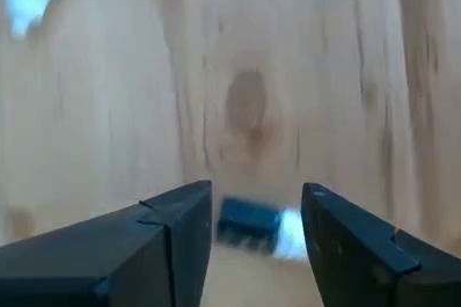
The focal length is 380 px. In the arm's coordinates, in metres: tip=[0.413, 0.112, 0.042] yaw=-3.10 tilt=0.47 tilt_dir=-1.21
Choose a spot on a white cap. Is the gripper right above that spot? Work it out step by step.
White cap: pixel (291, 235)
Going straight down, the gripper lands at: (270, 187)
Error right in the picture ≈ 0.008 m
Error up in the picture ≈ -0.019 m
Picture right, in the arm's axes = (cos(yaw), sin(yaw)) = (cos(-3.10), sin(-3.10)) = (-0.999, -0.042)
Picture up, in the arm's axes = (-sin(yaw), cos(yaw)) = (0.042, -0.999)
Move = error right · picture right + error up · picture up = 0.008 · (-0.999, -0.042) + (-0.019) · (0.042, -0.999) = (-0.009, 0.019) m
Goal = tip + move = (0.413, 0.112) + (-0.009, 0.019) = (0.404, 0.131) m
Distance to move = √((-0.009)² + 0.019²) = 0.021 m
Lined up (within 0.02 m)? 0.021 ≥ 0.02, so no
